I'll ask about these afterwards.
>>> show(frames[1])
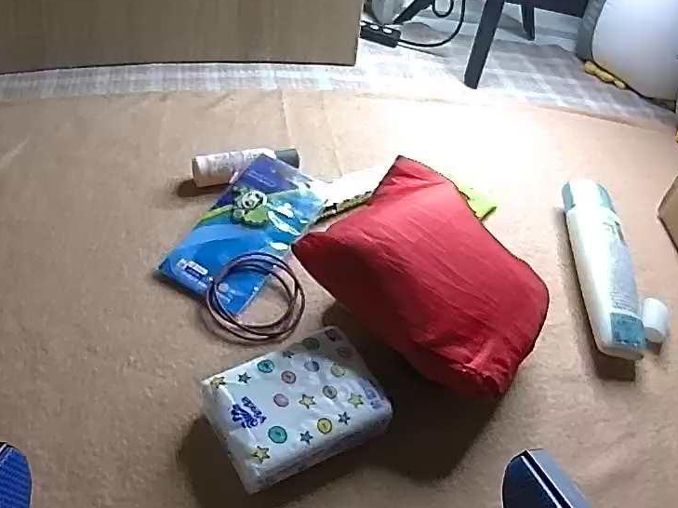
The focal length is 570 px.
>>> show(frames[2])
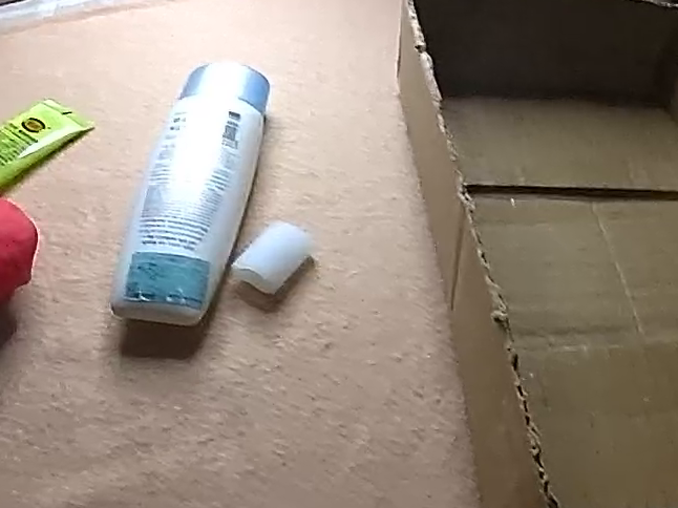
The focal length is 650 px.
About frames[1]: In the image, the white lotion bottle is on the right.
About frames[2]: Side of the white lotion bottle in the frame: left.
